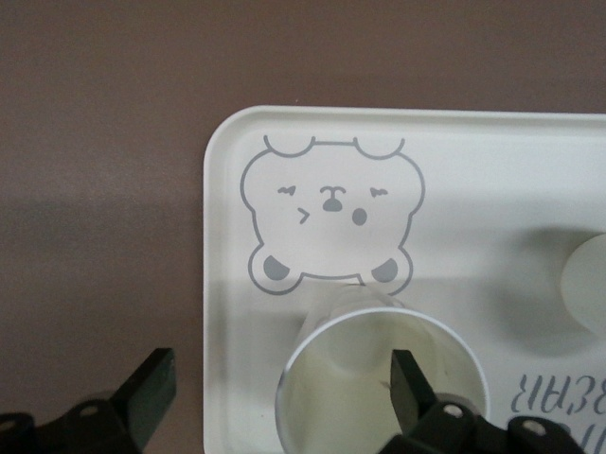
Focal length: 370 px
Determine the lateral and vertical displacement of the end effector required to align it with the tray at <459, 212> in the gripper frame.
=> right 97mm, then up 69mm
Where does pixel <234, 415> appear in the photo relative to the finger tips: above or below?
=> below
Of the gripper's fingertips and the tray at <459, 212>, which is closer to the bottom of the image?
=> the gripper's fingertips
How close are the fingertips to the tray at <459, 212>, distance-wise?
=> 129mm
